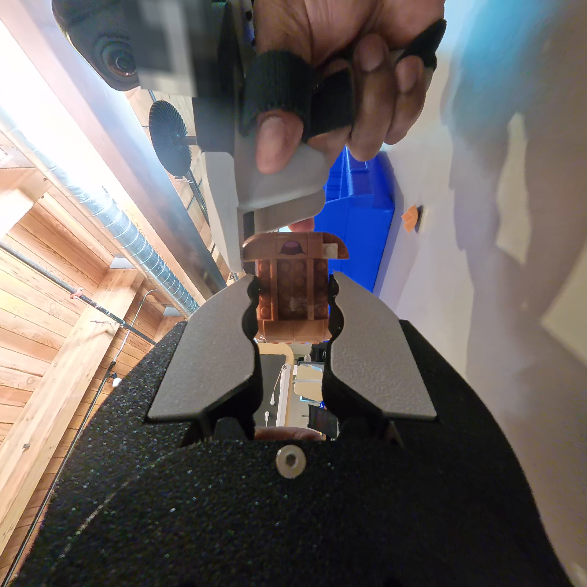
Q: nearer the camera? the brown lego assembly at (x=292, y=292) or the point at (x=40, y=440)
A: The brown lego assembly at (x=292, y=292), by the look of it.
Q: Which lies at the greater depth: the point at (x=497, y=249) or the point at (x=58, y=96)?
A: That would be the point at (x=58, y=96).
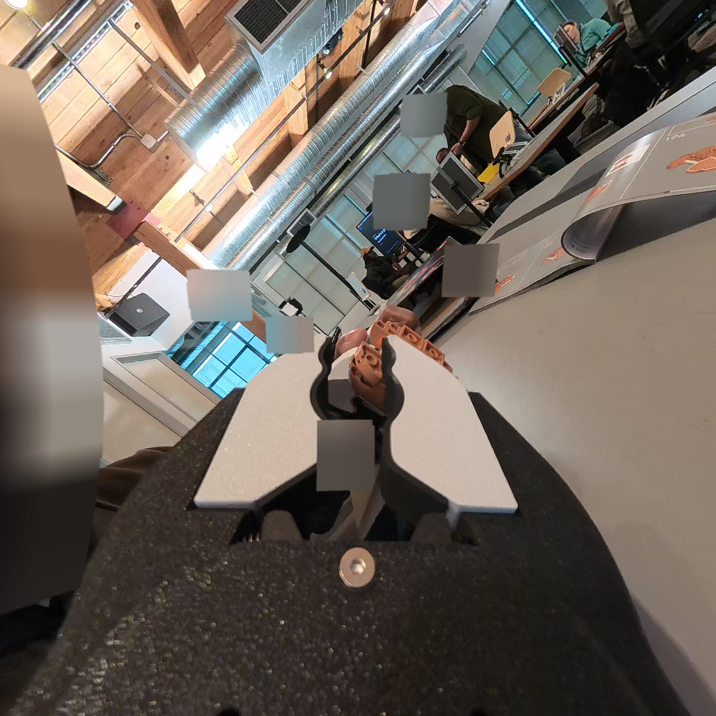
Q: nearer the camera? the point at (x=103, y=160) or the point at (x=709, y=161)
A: The point at (x=709, y=161), by the look of it.
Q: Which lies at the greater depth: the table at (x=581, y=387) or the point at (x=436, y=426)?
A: That would be the table at (x=581, y=387).
